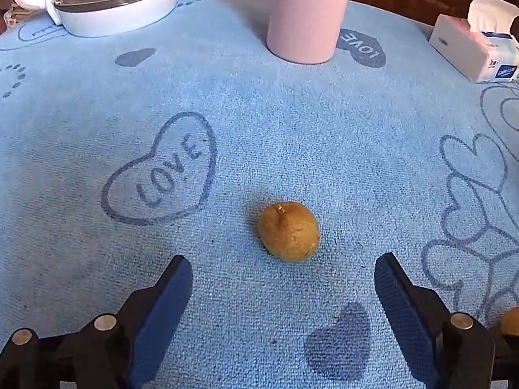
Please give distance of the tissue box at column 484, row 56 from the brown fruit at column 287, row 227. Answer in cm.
Around 31 cm.

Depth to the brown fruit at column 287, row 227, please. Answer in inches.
The camera is 5 in from the brown fruit at column 287, row 227.

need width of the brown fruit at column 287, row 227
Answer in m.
It measures about 0.03 m.

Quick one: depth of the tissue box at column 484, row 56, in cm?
28 cm from the camera.

